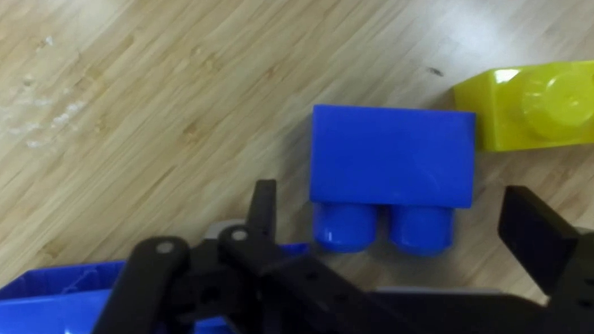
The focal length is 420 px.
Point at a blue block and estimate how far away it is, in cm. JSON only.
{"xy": [391, 156], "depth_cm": 16.0}
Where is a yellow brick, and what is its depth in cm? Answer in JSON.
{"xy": [572, 103], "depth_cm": 13.7}
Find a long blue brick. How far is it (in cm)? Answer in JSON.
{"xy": [45, 304], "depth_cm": 14.9}
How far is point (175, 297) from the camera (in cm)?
10.0
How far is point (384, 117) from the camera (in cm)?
16.0
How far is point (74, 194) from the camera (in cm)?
18.6
